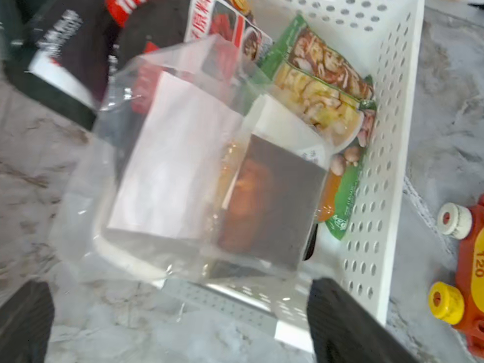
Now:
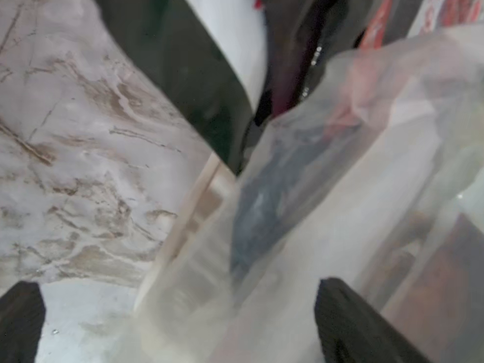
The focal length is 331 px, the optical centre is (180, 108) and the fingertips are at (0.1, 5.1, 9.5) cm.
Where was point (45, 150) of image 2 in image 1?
[42, 179]
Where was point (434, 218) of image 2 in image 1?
[236, 141]
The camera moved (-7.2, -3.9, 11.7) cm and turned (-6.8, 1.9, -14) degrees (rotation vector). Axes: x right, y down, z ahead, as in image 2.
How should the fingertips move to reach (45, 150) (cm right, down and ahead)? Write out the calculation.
In image 1: (42, 179)
Lens distortion: small, but non-square pixels can throw off triangulation
Estimated depth ≈ 23.8 cm
Right of the camera = (x − centre x) × depth / focal length = (45 − 180) × 23.8 / 331 = -9.7 cm
Down from the camera = (y − centre y) × depth / focal length = (150 − 108) × 23.8 / 331 = 3.0 cm
From the fingertips = (right, down, depth) − fingertips = (-9.7, 3.0, 23.8) − (0.1, 5.1, 9.5) = (-9.8, -2.1, 14.3) cm
Between the fingers? no
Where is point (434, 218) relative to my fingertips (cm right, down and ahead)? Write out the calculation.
In image 1: (236, 141)
Lens distortion: small
Corrected for the turn = (236, 141) rotated by (6.8, -1.9, 14) degrees = (220, 113)
Parallax in x = 220 − 434 = -214 px
Pixels from centre = 220 − 180 = 40 px
Depth = (focal length × move right − pixels from centre × move ahead) / parallax = (331 × (-7.2) − 40 × 11.7) / (-214) = (-2383.2 − 468) / (-214) = -2851.2 / (-214) = 13.3 cm
Right of the camera ≈ 10.2 cm
Down from the camera ≈ 4.1 cm
From the fingertips = (right, down, depth) − fingertips = (10.2, 4.1, 13.3) − (0.1, 5.1, 9.5) = (10.1, -1.0, 3.8) cm
Between the fingers? no
